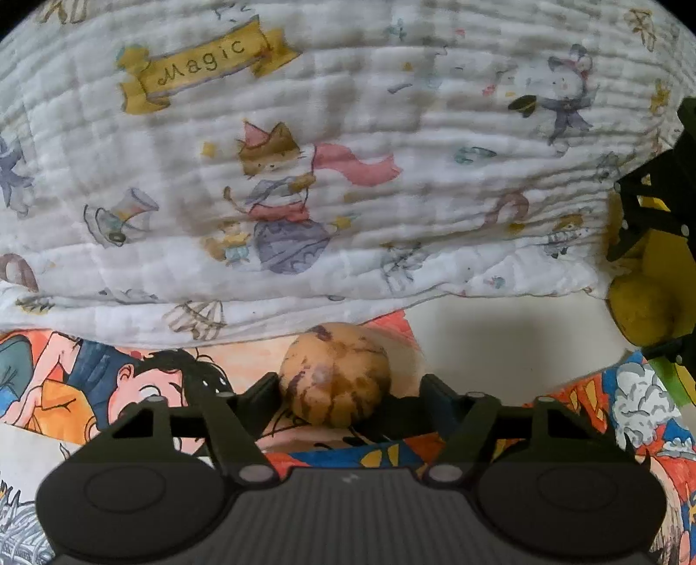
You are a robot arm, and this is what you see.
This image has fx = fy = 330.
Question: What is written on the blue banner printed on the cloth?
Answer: The banner is yellow rather than blue, and it reads "Magic".

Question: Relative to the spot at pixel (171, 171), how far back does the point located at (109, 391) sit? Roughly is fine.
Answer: 1 in

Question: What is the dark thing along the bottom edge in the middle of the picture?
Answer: A black robotic gripper

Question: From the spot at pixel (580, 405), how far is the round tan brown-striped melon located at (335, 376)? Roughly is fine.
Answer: 6 in

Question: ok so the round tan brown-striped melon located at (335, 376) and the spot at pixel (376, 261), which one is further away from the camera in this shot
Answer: The spot at pixel (376, 261)

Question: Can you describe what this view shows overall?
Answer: A black gripper reaches in from the bottom of the view, with a round tan object marked with brown between its fingers. Colorful cartoon illustrations lie beneath it, and a white crinkled cloth printed with whimsical characters fills the background. Something yellow and a black object are at the right edge.

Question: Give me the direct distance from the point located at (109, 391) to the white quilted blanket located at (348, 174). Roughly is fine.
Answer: 7 in

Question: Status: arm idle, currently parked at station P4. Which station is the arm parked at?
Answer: Station P4

